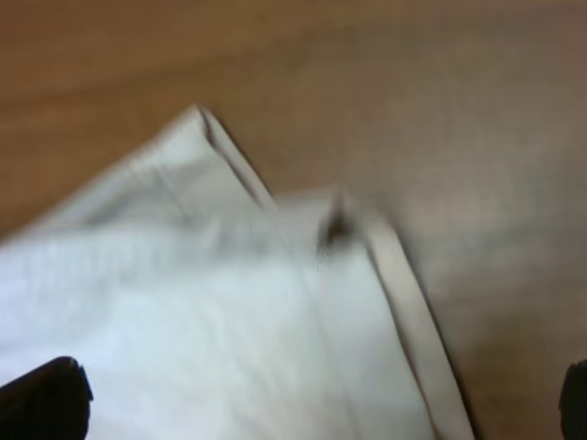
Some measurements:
<question>Depth reading at the spot at pixel (165, 238)?</question>
<answer>Estimated at 0.237 meters.</answer>
<question>I want to know how far the spot at pixel (207, 420) is from the spot at pixel (478, 216).</question>
<answer>The distance is about 0.141 meters.</answer>
<question>Okay, the spot at pixel (478, 216) versus the spot at pixel (167, 319): which one's closer to the camera?</question>
<answer>It's the spot at pixel (478, 216).</answer>
